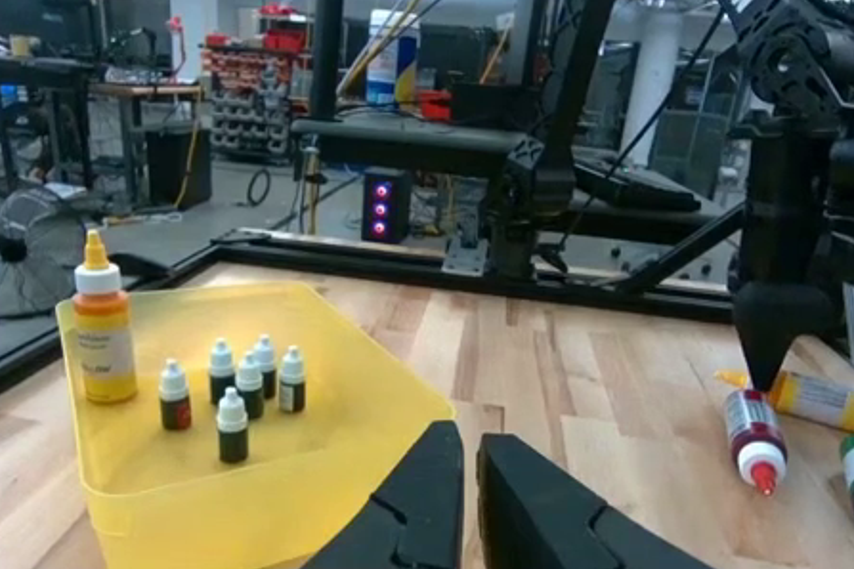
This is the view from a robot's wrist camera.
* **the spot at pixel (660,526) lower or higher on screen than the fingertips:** lower
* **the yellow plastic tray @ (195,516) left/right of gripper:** left
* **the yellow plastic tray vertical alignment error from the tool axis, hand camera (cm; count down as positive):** 13
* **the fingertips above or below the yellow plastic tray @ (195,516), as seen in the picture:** above
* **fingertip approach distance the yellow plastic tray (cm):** 16
